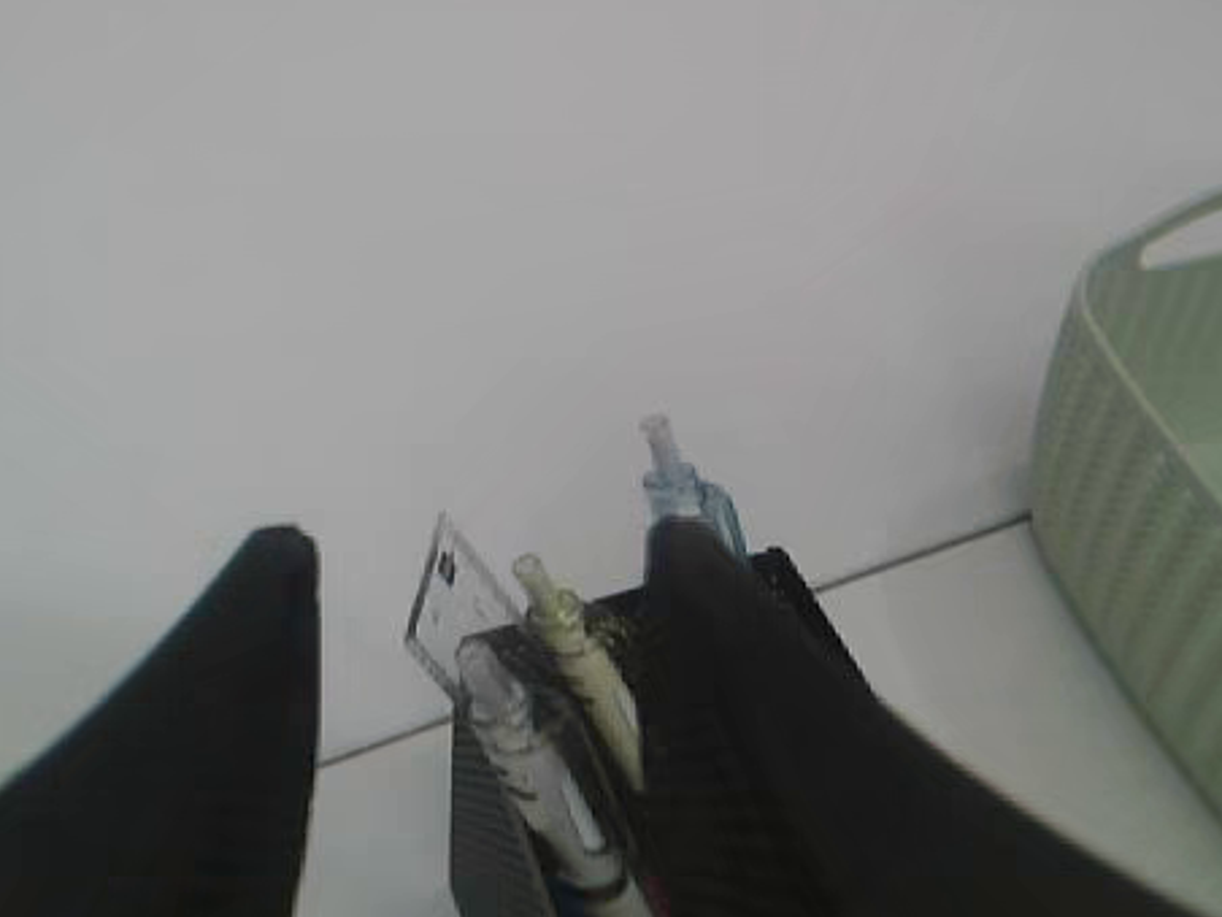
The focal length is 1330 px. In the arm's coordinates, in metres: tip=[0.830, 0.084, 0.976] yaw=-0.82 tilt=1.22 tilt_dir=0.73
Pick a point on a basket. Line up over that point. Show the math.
Basket: pixel (1185, 480)
Where the gripper would land: below the picture
Offset right in the picture ≈ 0.171 m
Offset up in the picture ≈ 0.132 m
Picture right, in the arm's axes = (cos(yaw), sin(yaw)) = (cos(-0.82), sin(-0.82)) = (0.682, -0.731)
Picture up, in the arm's axes = (-sin(yaw), cos(yaw)) = (0.731, 0.682)
Move = offset right · picture right + offset up · picture up = 0.171 · (0.682, -0.731) + 0.132 · (0.731, 0.682) = (0.213, -0.035) m
New position = tip + move = (0.830, 0.084) + (0.213, -0.035) = (1.043, 0.049) m
Length of the move = √(0.213² + (-0.035)²) = 0.216 m
Lined up before the move (within 0.02 m)? 0.216 ≥ 0.02, so no
